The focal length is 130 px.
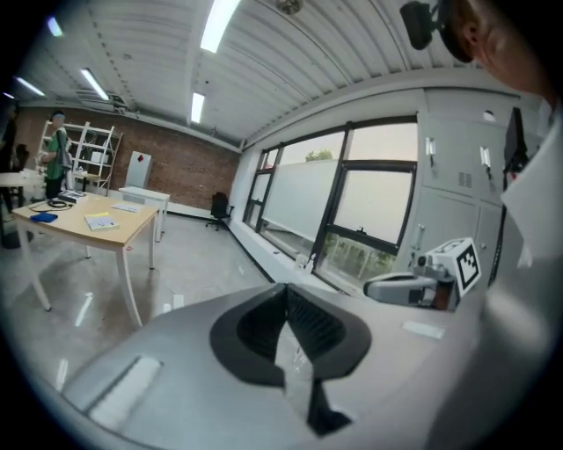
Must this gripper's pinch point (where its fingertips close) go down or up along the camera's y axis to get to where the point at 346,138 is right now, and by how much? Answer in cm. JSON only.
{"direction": "up", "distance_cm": 113.3}

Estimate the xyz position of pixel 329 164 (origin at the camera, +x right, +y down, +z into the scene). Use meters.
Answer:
(0.653, -0.761, 1.745)

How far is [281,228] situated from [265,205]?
30.70 inches

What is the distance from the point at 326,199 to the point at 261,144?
2.591 metres

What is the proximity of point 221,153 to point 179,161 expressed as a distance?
134.1 cm

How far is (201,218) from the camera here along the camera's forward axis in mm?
3912

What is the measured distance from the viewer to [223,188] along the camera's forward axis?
4168 mm

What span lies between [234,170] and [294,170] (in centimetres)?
278.5

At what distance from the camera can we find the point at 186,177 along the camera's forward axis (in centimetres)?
342.4

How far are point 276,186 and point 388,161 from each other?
2.029 metres

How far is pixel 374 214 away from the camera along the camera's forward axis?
122.2 centimetres

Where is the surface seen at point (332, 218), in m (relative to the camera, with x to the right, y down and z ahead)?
(0.621, -0.003, 1.595)

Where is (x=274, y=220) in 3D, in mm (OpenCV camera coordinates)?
(-158, 29, 2575)

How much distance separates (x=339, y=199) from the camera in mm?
1570

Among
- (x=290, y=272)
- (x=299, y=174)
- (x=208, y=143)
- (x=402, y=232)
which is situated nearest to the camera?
(x=402, y=232)

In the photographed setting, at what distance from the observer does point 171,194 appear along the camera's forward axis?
3258 millimetres

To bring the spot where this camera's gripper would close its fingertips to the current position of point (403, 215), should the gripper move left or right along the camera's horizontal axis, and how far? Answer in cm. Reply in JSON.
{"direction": "right", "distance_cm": 111.3}

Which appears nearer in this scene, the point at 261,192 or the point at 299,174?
the point at 299,174

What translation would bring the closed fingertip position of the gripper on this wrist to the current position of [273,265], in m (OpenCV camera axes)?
(-0.153, 0.640, 1.769)

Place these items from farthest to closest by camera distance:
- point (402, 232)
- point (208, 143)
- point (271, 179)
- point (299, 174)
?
point (208, 143) → point (271, 179) → point (299, 174) → point (402, 232)

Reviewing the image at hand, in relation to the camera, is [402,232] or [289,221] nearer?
[402,232]

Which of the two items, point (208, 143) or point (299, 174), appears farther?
point (208, 143)

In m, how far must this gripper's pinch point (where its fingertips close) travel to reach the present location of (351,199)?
1.579

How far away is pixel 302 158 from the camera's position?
2294 millimetres

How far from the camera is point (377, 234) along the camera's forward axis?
116.3cm

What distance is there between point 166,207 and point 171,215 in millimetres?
1502

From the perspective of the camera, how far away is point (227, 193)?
429.9 centimetres
